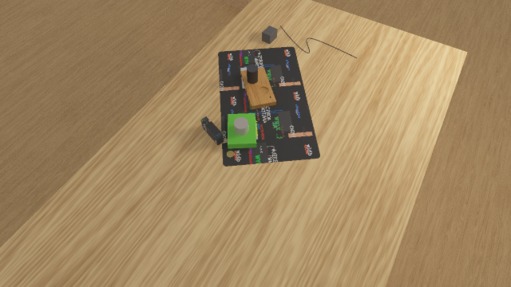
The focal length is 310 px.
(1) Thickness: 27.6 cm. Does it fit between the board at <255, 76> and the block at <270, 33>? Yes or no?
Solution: no
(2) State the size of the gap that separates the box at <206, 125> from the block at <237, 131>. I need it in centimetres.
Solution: 1.4
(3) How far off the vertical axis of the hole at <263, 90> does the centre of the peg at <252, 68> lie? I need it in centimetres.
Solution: 6.5
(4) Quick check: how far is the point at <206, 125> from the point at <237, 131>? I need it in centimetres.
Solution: 10.2
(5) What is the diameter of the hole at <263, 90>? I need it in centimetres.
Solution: 3.9
